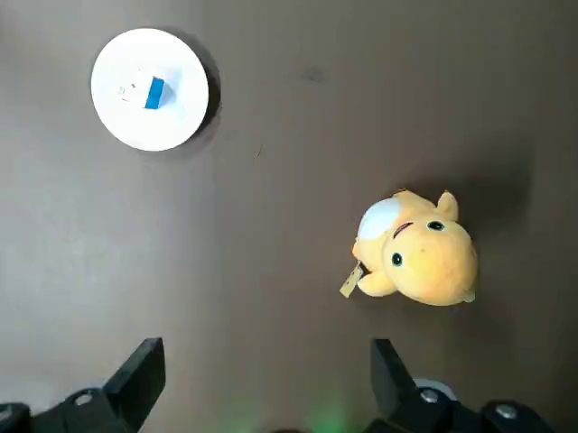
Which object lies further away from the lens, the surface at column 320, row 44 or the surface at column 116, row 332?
The surface at column 116, row 332
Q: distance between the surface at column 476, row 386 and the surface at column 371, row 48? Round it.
66 centimetres
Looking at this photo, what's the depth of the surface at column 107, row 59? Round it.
54 centimetres
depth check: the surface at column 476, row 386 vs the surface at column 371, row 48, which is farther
The surface at column 476, row 386
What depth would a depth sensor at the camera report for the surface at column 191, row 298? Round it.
64 centimetres
